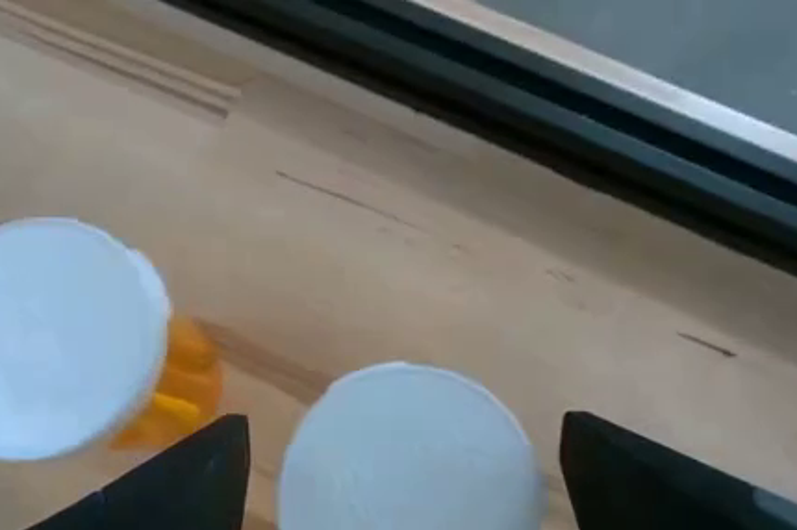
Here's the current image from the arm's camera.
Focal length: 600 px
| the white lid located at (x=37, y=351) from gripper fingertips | 6.9 centimeters |
